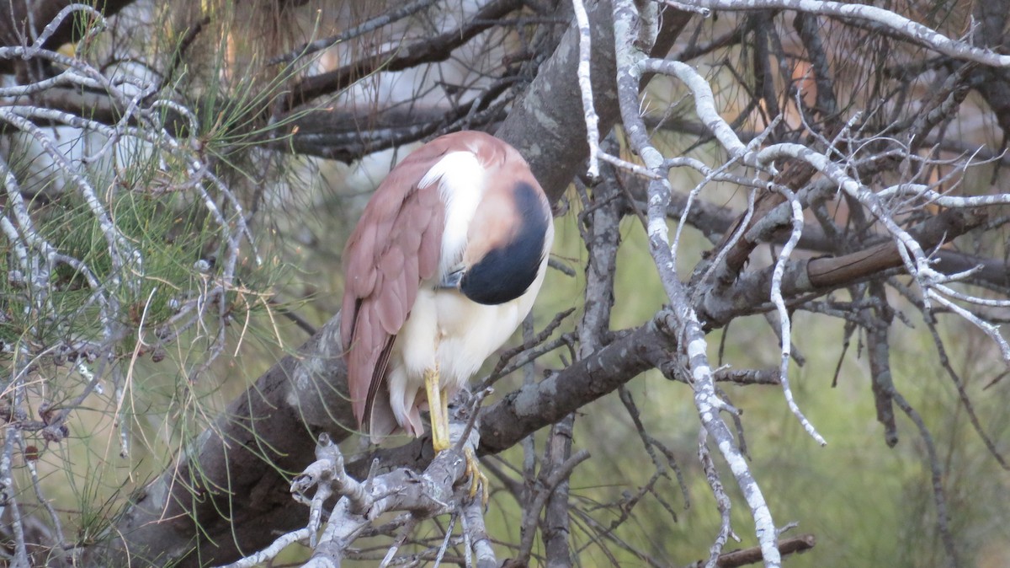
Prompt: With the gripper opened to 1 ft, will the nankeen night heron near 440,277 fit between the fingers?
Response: Yes.

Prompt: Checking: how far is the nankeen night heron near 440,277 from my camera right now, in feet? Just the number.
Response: 5.8

